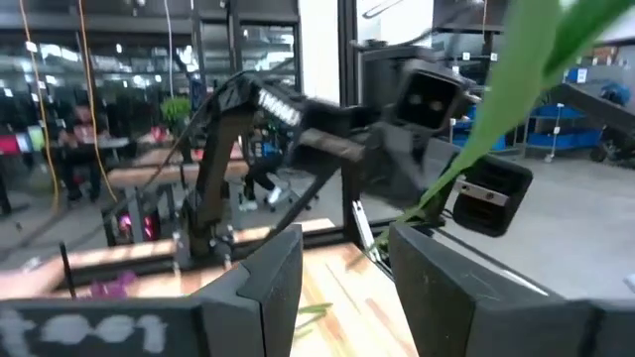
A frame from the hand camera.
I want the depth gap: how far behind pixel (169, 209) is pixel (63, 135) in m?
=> 0.66 metres
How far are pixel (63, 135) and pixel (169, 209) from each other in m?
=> 1.81 metres
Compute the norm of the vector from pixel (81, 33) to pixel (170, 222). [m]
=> 2.72 metres
